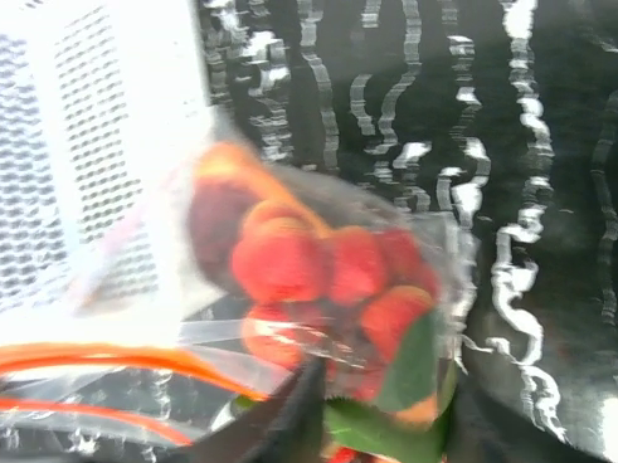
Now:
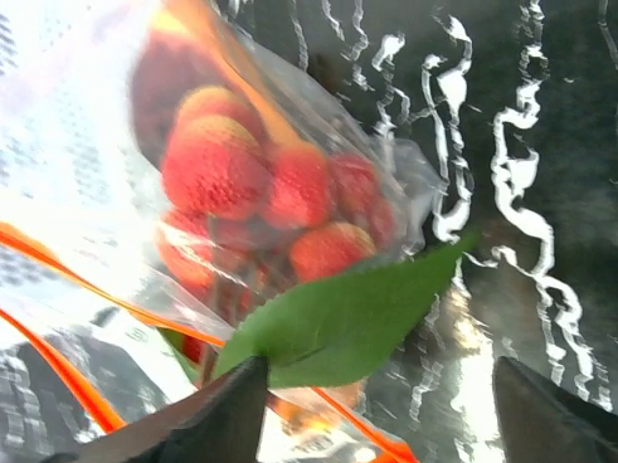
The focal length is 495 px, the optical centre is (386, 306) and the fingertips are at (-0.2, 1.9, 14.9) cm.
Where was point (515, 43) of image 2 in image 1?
[525, 171]
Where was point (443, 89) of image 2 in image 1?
[458, 197]
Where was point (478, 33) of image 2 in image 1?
[494, 156]
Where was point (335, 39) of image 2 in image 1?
[363, 134]
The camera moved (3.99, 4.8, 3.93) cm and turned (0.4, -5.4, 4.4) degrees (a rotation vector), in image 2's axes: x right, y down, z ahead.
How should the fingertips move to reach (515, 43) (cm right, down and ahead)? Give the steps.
Same point in image 1: (525, 171)
Lens distortion: small
With the camera's turn undone = (525, 171) rotated by (-0.4, 5.4, -4.4) degrees = (565, 158)
Shift in y = 158 - 43 = 115 px
Pixels from centre = 158 - 306 = -148 px
Depth = (focal length · move down - pixels from centre · move ahead) / shift = (495 · 4.8 - (-148) · 3.93) / 115 = (2376 - (-581.64)) / 115 = 2957.64 / 115 = 25.7 cm
Right of the camera ≈ 6.8 cm
Down from the camera ≈ -13.8 cm
From the fingertips = (right, down, depth) - fingertips = (6.8, -13.8, 25.7) - (-0.2, 1.9, 14.9) = (7.0, -15.7, 10.8) cm
If I closed now, would that point be between the fingertips? no
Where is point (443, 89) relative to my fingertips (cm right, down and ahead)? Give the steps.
Same point in image 1: (458, 197)
Lens distortion: small
With the camera's turn undone = (458, 197) rotated by (-0.4, 5.4, -4.4) degrees = (498, 192)
Shift in y = 192 - 89 = 103 px
Pixels from centre = 192 - 306 = -114 px
Depth = (focal length · move down - pixels from centre · move ahead) / shift = (495 · 4.8 - (-114) · 3.93) / 103 = (2376 - (-448.02)) / 103 = 2824.02 / 103 = 27.4 cm
Right of the camera = (x - centre x) · depth / focal length = (443 - 386) · 27.4 / 495 = 3.2 cm
Down from the camera = (y - centre y) · depth / focal length = (89 - 306) · 27.4 / 495 = -12.0 cm
From the fingertips = (right, down, depth) - fingertips = (3.2, -12.0, 27.4) - (-0.2, 1.9, 14.9) = (3.4, -13.9, 12.5) cm
If I closed now, would that point be between the fingertips? no
